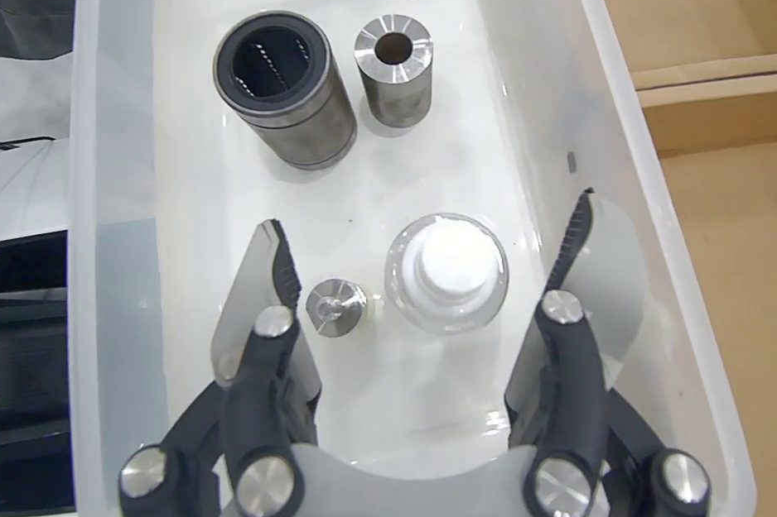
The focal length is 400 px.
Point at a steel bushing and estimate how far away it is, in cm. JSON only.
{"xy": [395, 72], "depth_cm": 18.7}
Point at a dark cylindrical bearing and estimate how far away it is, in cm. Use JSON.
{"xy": [284, 97], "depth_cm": 16.4}
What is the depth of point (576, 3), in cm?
14.6
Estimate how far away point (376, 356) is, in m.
0.210
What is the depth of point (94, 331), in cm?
11.8
